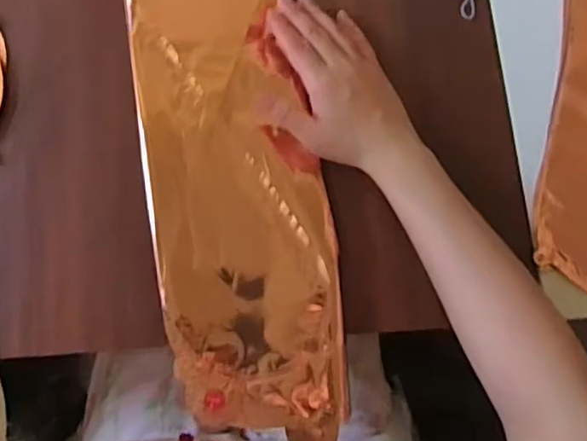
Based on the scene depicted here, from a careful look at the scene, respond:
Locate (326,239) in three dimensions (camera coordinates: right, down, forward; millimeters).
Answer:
(25, 14, 474)

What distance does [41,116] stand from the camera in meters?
0.463

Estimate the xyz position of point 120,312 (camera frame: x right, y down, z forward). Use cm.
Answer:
(-13.0, 6.9, 45.2)

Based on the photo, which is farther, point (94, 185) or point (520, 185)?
point (520, 185)

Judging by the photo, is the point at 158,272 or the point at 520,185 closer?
the point at 158,272

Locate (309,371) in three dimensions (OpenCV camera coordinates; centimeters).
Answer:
(1.1, 11.0, 46.1)

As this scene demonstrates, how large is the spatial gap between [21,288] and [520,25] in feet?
1.510

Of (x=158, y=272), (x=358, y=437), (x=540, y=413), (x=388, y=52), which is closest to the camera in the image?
(x=540, y=413)

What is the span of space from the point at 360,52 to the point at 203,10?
135 millimetres

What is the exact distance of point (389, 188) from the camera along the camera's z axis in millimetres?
454

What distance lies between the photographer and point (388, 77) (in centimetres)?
49.5

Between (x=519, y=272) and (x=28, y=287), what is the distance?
35.1 cm

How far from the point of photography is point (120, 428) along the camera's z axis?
59.6 centimetres

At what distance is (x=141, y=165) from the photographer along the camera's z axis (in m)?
0.467

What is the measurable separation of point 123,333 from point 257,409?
0.371ft

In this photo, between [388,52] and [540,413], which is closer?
[540,413]

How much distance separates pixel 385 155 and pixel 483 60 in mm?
142

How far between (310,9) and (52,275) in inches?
11.25

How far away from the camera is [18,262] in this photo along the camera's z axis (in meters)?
0.441

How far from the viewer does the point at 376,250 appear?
0.482m

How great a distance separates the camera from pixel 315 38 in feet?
1.502

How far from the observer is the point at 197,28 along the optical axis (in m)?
0.485

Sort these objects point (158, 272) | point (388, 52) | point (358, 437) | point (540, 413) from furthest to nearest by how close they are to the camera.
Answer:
point (358, 437) → point (388, 52) → point (158, 272) → point (540, 413)
